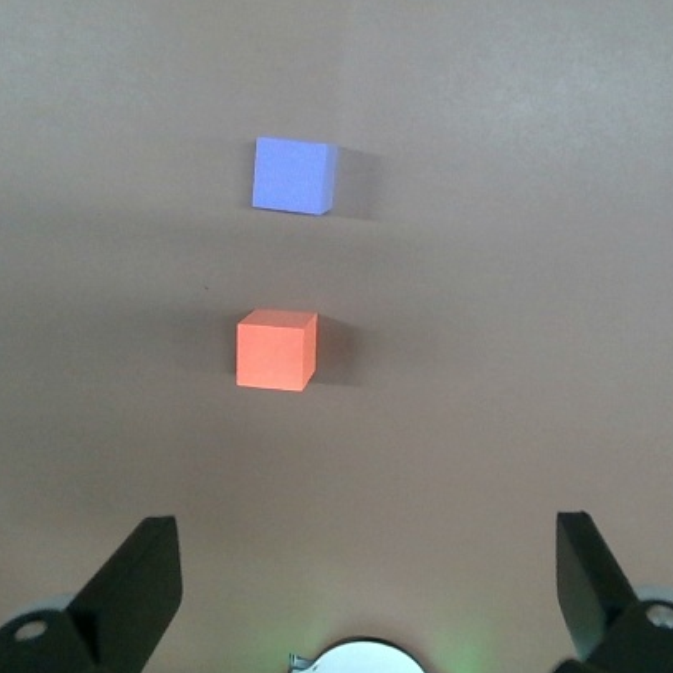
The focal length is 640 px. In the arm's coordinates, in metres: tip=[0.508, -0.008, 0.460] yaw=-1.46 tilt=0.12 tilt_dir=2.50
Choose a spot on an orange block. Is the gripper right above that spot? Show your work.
Orange block: at (276, 339)
Spot straight below the gripper: (435, 255)
Gap right in the picture ≈ -0.143 m
Gap up in the picture ≈ -0.070 m
Picture right, in the arm's axes = (cos(yaw), sin(yaw)) = (cos(-1.46), sin(-1.46)) = (0.111, -0.994)
Picture up, in the arm's axes = (-sin(yaw), cos(yaw)) = (0.994, 0.111)
Move = gap right × picture right + gap up × picture up = -0.143 × (0.111, -0.994) + (-0.070) × (0.994, 0.111) = (-0.085, 0.134) m
Target = tip + move = (0.508, -0.008) + (-0.085, 0.134) = (0.423, 0.126) m
Length of the move = √((-0.085)² + 0.134²) = 0.159 m
Lined up (within 0.02 m)? 0.159 ≥ 0.02, so no
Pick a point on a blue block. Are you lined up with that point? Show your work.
Blue block: at (295, 174)
Spot straight below the gripper: (435, 255)
Gap right in the picture ≈ -0.119 m
Gap up in the picture ≈ 0.080 m
Picture right, in the arm's axes = (cos(yaw), sin(yaw)) = (cos(-1.46), sin(-1.46)) = (0.111, -0.994)
Picture up, in the arm's axes = (-sin(yaw), cos(yaw)) = (0.994, 0.111)
Move = gap right × picture right + gap up × picture up = -0.119 × (0.111, -0.994) + 0.080 × (0.994, 0.111) = (0.066, 0.127) m
Target = tip + move = (0.508, -0.008) + (0.066, 0.127) = (0.574, 0.119) m
Length of the move = √(0.066² + 0.127²) = 0.143 m
Lined up (within 0.02 m)? 0.143 ≥ 0.02, so no
